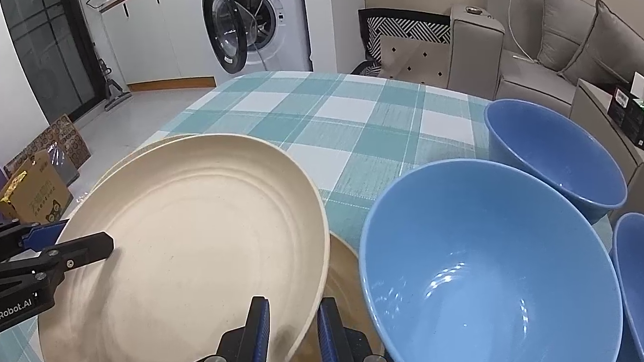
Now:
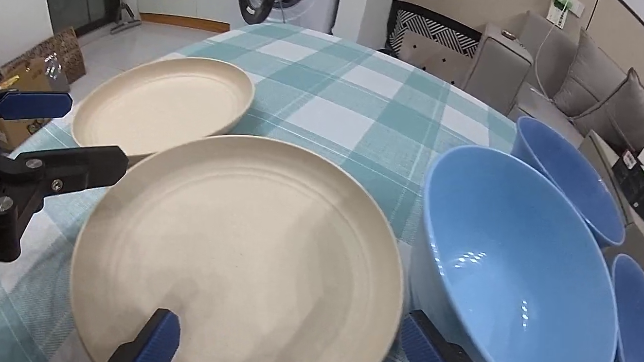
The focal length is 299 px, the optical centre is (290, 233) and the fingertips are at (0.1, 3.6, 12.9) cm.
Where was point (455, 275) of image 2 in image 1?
[442, 293]
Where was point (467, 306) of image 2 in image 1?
[459, 322]
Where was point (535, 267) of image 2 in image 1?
[526, 263]
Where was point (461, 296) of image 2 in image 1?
[452, 312]
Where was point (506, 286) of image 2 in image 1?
[501, 289]
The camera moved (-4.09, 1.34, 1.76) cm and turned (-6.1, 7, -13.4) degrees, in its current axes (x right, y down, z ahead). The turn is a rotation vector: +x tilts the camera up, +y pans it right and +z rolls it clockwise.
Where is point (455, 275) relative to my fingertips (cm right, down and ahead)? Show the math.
Match in image 1: (442, 293)
Lens distortion: large, but it mostly cancels out here
Corrected for the turn = (442, 293) rotated by (6.1, -7, 13.4) degrees = (383, 286)
Parallax in x = 383 - 455 = -72 px
Pixels from centre = 383 - 290 = 93 px
Depth = (focal length * move right - pixels from centre * move ahead) / parallax = (299 * (-4.09) - 93 * 1.76) / (-72) = (-1222.91 - 163.68) / (-72) = -1386.59 / (-72) = 19.3 cm
Right of the camera ~ 12.0 cm
Down from the camera ~ 3.1 cm
Offset = (right, down, depth) - fingertips = (12.0, 3.1, 19.3) - (0.1, 3.6, 12.9) = (11.9, -0.5, 6.4) cm
Between the fingers? no
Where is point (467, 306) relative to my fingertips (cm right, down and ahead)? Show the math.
Match in image 1: (459, 322)
Lens distortion: too large to triangulate
Estimated depth ~ 17.9 cm
Right of the camera ~ 12.4 cm
Down from the camera ~ 5.1 cm
Offset = (right, down, depth) - fingertips = (12.4, 5.1, 17.9) - (0.1, 3.6, 12.9) = (12.3, 1.5, 5.0) cm
Between the fingers? no
